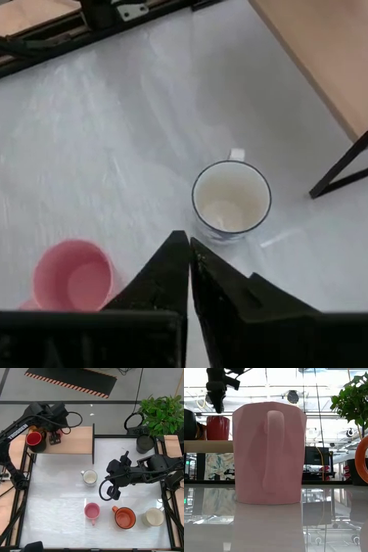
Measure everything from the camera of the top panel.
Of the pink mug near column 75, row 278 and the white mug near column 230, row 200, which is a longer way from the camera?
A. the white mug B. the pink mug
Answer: B
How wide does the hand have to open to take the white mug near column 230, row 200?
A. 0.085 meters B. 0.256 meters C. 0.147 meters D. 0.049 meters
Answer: A
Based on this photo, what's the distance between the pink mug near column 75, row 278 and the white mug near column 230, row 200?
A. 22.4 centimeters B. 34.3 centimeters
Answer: A
